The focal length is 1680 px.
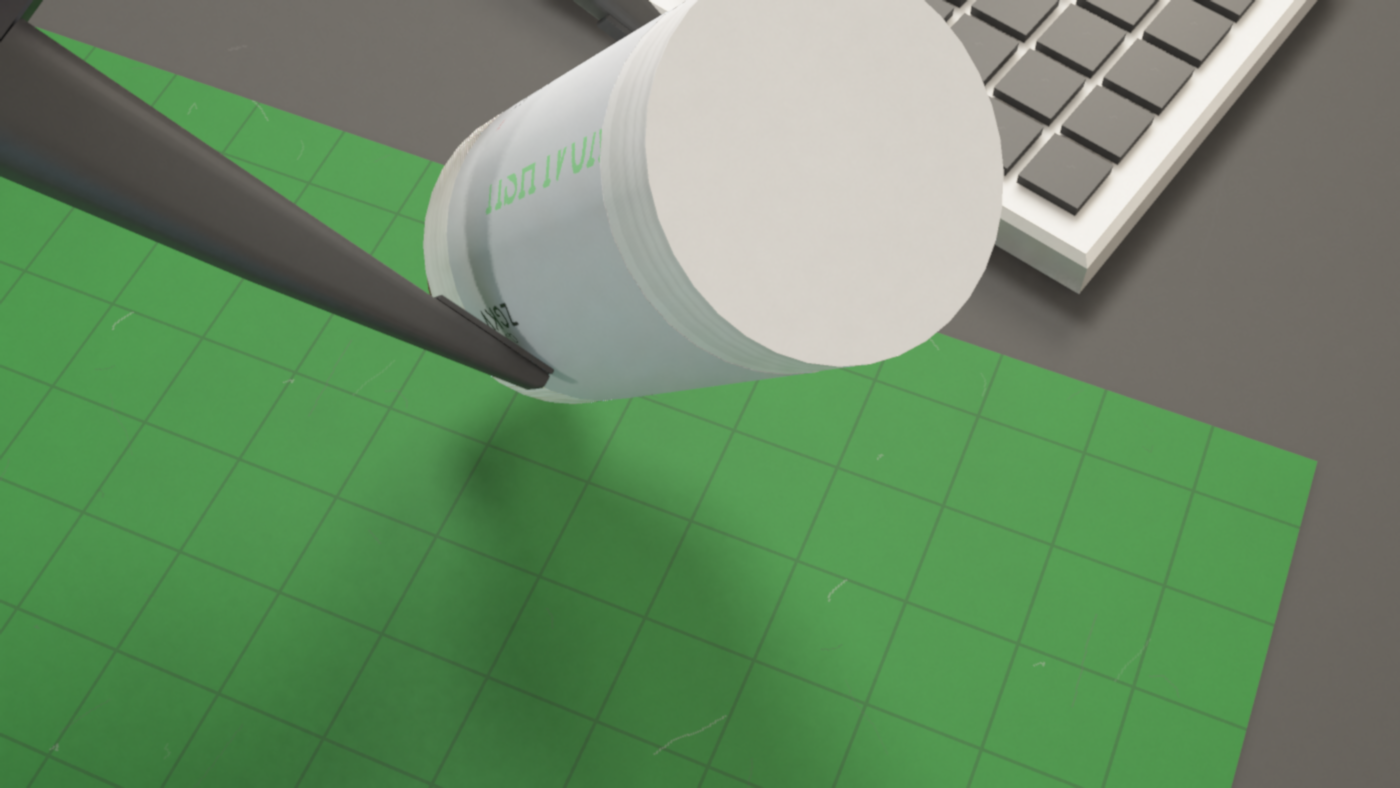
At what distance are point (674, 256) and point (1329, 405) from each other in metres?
0.21

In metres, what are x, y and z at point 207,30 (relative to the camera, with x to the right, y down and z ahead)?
(-0.128, -0.095, 0.437)

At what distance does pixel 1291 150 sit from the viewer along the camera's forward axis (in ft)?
1.36

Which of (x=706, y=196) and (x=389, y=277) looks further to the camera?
(x=389, y=277)

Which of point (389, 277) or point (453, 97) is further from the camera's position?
point (453, 97)

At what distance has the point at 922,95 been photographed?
241 mm

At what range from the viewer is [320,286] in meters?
0.27

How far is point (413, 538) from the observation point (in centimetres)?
35.9

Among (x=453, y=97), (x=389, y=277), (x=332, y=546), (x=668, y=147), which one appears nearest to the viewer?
(x=668, y=147)

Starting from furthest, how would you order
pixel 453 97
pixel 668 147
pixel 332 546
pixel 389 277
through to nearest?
pixel 453 97 > pixel 332 546 > pixel 389 277 > pixel 668 147

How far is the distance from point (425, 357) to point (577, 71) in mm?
133

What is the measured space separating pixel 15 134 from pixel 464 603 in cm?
14.4

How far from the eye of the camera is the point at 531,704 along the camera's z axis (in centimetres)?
33.9

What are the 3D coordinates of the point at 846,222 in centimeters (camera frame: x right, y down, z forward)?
(2.0, -2.4, 23.4)

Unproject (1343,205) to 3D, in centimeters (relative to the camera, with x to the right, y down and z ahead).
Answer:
(15.5, -4.5, 40.5)

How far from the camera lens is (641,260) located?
9.08 inches

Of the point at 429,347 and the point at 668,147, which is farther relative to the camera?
the point at 429,347

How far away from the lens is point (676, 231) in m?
0.22

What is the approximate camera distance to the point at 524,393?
314 millimetres

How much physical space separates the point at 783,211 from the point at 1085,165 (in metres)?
0.18

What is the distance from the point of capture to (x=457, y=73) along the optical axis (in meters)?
0.43

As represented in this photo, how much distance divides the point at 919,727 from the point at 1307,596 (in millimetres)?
88
